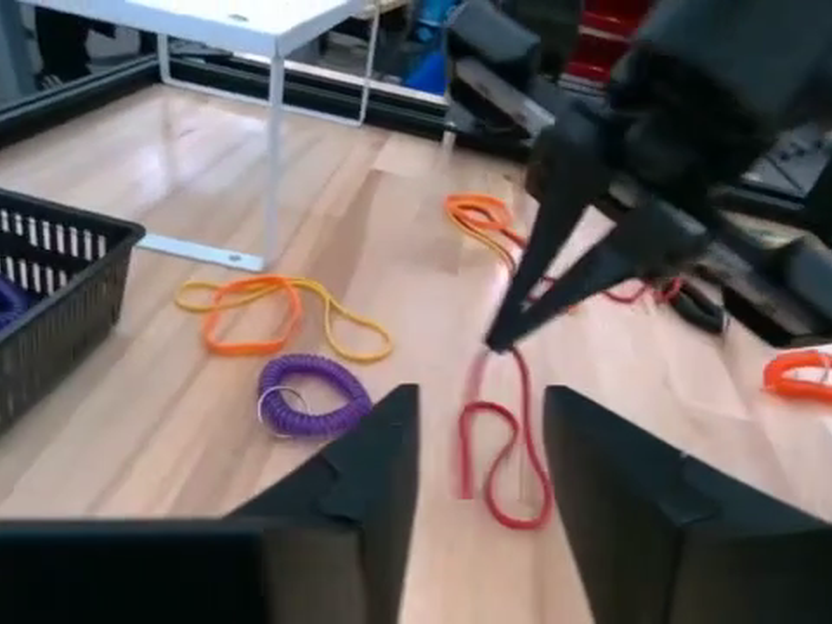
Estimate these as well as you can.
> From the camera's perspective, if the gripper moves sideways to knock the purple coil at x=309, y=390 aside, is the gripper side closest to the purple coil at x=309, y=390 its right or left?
left
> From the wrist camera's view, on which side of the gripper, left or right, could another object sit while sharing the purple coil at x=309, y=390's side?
left
